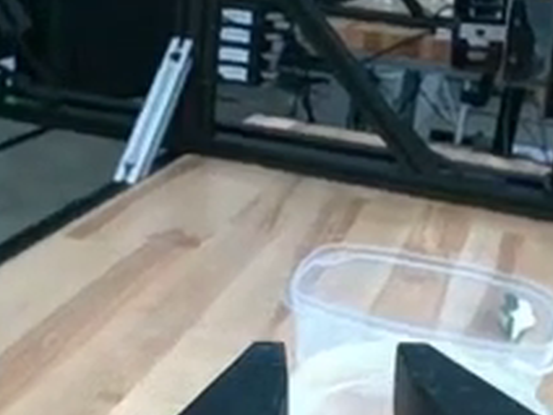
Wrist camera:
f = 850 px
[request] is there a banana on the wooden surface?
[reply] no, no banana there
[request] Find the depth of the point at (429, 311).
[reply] about 53.2 cm
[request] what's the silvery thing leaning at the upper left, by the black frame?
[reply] It's a long, slotted metal rail or bracket.
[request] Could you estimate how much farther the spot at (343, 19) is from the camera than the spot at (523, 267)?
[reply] about 123.0 cm
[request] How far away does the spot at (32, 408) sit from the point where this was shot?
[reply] about 39.4 cm
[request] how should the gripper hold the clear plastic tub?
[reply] Pinch it gently by the rim or wall so the thin plastic doesn't buckle.
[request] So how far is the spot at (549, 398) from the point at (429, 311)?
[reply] about 10.3 cm
